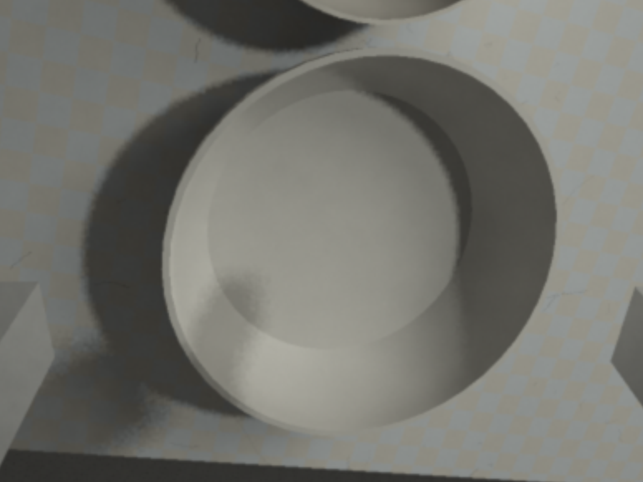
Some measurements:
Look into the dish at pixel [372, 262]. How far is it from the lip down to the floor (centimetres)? 3.0
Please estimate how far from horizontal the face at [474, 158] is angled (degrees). 52
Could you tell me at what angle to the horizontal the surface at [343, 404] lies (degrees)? 74
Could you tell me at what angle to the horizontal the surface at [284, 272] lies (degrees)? 0
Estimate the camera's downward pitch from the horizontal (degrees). 65
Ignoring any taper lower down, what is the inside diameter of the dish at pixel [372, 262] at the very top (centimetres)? 11.6
